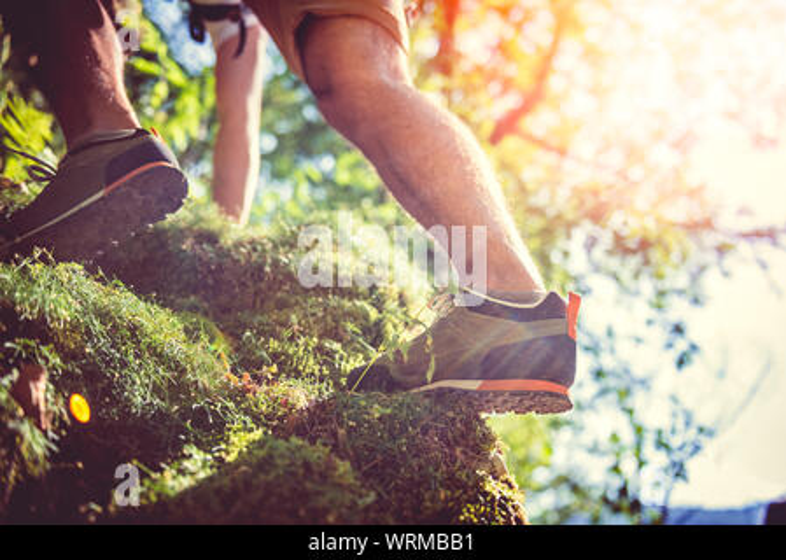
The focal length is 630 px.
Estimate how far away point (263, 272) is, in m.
1.149
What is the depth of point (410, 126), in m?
0.827
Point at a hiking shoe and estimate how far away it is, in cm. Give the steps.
Pixel: (489, 357)
Edges: (349, 377), (575, 347)
Apparent span = √((575 - 349)² + (377 - 347)²) = 228 px
Real span ≈ 28.0 cm
Distance from the camera = focal length × real span / apparent span = 630 × 28.0 / 228 = 77.4 cm
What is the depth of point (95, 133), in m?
0.835
